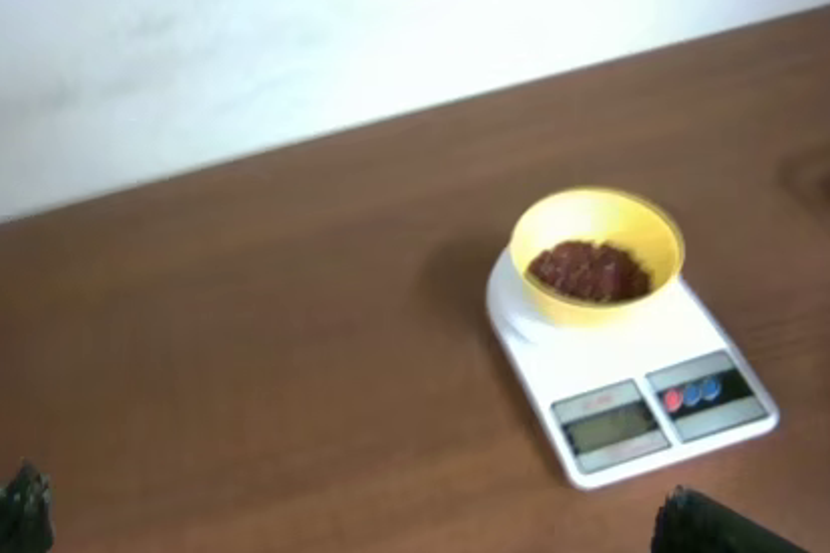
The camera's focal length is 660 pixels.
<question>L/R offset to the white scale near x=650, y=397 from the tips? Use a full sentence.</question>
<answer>Lining my fingers up with the white scale near x=650, y=397 takes a sideways move of 20.6 cm right.</answer>
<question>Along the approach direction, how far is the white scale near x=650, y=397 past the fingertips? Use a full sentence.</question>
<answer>In the pointing direction, the distance still to close between the jaws and the white scale near x=650, y=397 is 31.6 cm.</answer>
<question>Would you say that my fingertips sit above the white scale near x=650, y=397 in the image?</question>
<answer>No.</answer>
